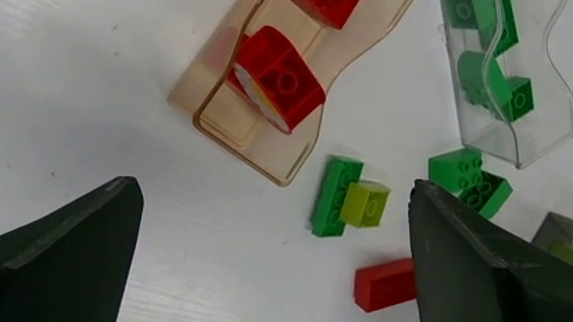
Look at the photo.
The side of the gripper that the green lego at x=343, y=171 is on is the right.
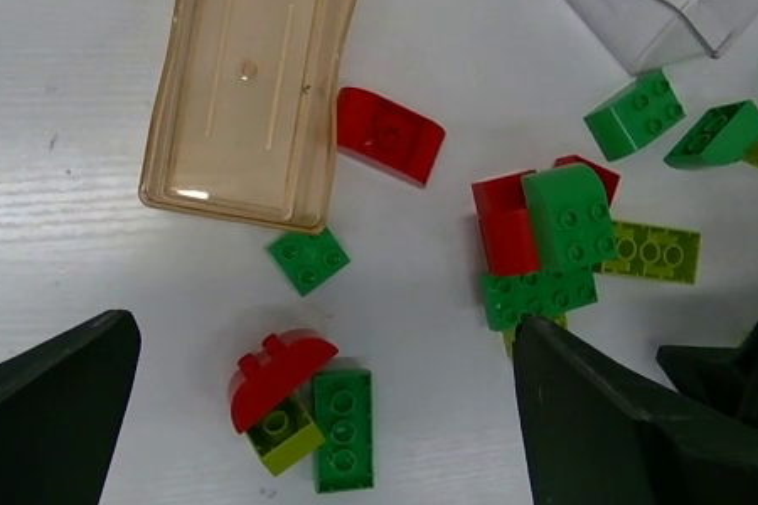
The side of the gripper that the red curved lego at x=292, y=357 is on is the left.
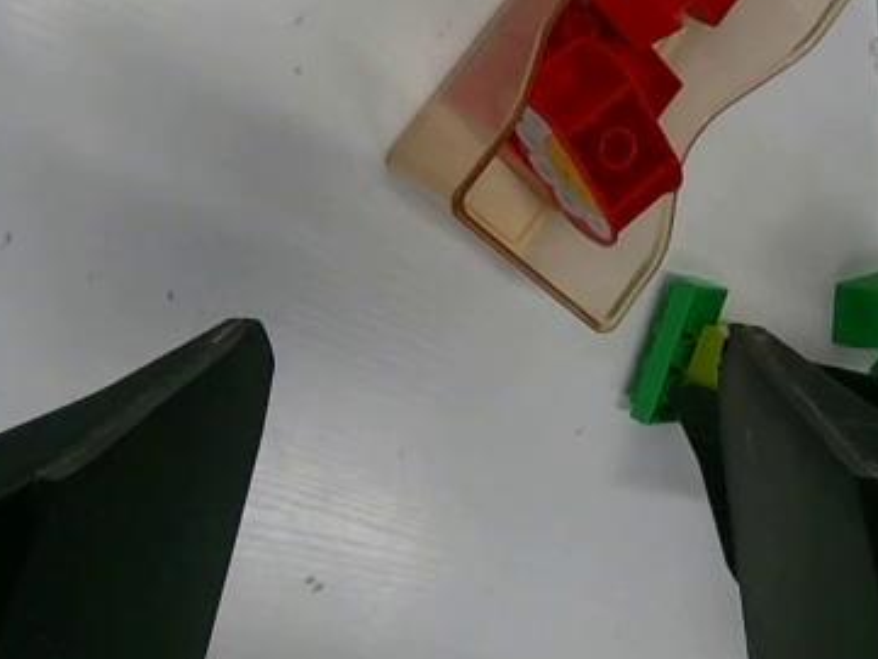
The side of the gripper that the green brick at x=694, y=302 is on is the right.
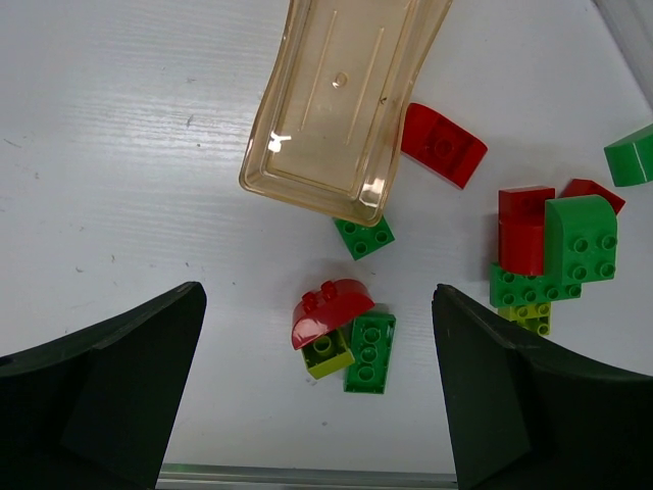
The side of the gripper that the green lego at x=372, y=331 is on is the right.
